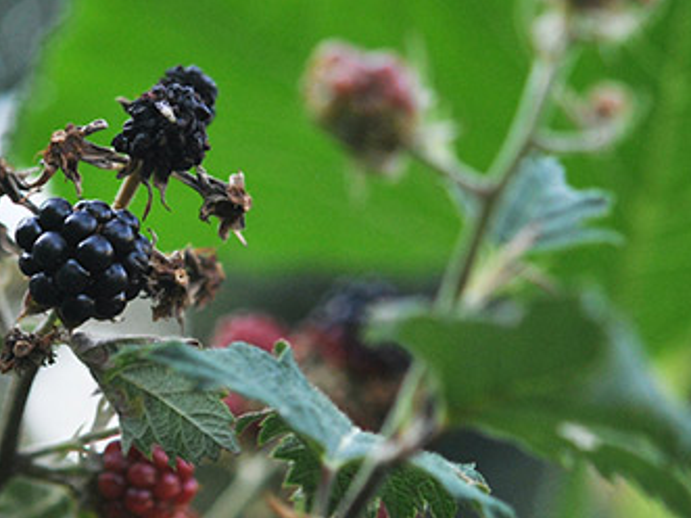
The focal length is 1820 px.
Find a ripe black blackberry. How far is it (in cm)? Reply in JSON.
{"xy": [82, 260], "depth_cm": 24.3}
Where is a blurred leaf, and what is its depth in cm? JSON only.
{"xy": [339, 439], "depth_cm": 24.0}
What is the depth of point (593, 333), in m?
0.22
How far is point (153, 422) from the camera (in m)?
0.24
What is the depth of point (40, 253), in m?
0.24
